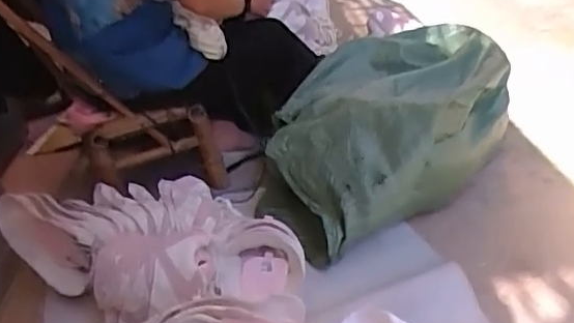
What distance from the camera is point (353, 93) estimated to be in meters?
1.322

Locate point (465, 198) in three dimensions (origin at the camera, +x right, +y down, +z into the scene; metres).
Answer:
(0.437, 0.088, 1.446)

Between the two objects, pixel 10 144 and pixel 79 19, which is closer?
pixel 79 19

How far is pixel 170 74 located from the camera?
1369 millimetres

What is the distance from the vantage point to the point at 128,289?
1066 millimetres

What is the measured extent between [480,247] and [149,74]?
0.800 meters

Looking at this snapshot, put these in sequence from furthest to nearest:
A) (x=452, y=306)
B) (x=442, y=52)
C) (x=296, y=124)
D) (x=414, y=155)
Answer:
(x=442, y=52)
(x=296, y=124)
(x=414, y=155)
(x=452, y=306)

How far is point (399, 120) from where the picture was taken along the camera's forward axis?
1173 mm

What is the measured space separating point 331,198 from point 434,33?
63.7 cm

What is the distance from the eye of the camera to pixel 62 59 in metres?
1.340

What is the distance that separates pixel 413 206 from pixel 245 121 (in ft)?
1.782

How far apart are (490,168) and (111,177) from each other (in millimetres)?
883

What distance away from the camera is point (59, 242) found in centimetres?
121.1

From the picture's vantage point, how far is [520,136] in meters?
1.702

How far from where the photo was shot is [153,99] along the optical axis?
4.531 ft

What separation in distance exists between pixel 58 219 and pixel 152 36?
17.05 inches

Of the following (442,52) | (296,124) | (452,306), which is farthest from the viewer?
(442,52)

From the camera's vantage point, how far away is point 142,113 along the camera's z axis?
1.409 metres

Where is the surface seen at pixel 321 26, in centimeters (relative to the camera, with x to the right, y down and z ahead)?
(11.4, -41.0, 192.2)

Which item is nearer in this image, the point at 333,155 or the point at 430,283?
the point at 430,283

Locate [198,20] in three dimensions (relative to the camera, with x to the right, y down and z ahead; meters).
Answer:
(-0.177, -0.292, 1.363)

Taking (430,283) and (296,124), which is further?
(296,124)

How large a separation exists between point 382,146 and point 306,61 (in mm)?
502
